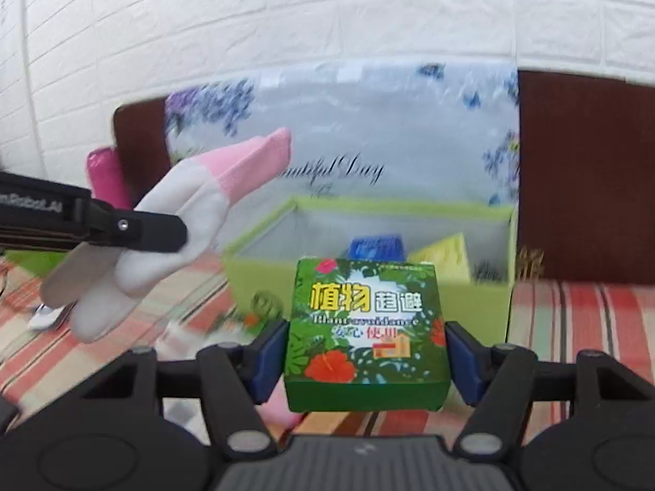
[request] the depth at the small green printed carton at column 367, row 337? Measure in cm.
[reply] 12.7 centimetres
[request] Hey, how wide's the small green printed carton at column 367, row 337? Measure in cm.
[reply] 5.2 centimetres
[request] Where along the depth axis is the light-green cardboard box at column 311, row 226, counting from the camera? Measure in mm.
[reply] 518 millimetres
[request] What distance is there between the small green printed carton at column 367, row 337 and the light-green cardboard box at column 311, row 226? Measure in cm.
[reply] 39.9 centimetres
